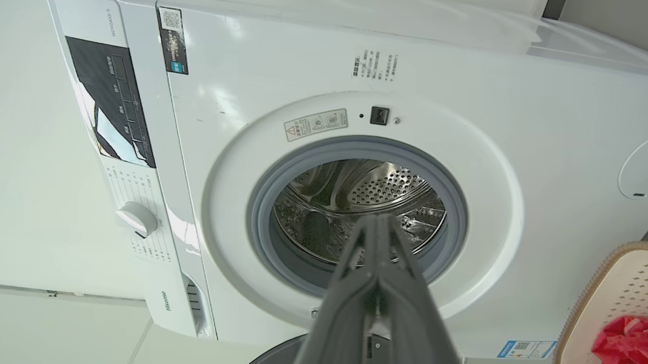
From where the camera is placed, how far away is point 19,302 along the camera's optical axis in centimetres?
141.8

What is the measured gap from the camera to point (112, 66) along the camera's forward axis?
1.410ft

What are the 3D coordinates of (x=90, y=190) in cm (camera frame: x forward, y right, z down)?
(123.1, -74.7, 2.9)

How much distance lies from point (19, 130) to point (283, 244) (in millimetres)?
988

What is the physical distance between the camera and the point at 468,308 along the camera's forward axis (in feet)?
1.99

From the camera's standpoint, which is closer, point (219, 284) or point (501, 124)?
point (501, 124)

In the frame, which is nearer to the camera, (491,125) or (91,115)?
(491,125)

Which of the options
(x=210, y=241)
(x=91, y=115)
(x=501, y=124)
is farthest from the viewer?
(x=210, y=241)

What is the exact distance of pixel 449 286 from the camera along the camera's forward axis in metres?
0.60

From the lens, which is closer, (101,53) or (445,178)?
(101,53)

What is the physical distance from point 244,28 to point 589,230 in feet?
1.79

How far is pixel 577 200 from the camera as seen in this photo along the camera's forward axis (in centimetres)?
46.0

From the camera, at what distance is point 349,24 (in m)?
0.38

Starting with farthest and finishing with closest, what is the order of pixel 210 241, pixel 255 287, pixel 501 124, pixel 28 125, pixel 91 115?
pixel 28 125
pixel 255 287
pixel 210 241
pixel 91 115
pixel 501 124

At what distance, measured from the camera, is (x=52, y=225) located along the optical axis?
1.34m

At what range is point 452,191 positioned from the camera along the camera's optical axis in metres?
0.49

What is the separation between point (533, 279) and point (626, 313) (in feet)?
0.45

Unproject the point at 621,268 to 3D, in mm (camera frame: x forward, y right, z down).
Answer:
(418, 400, 115)

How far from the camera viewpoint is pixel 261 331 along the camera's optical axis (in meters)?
0.68

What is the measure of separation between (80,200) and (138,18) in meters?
1.09

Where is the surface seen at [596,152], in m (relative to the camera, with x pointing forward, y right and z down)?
(0.419, 0.352, -0.040)

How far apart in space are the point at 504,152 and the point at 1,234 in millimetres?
1702

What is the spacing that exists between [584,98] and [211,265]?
0.58 metres
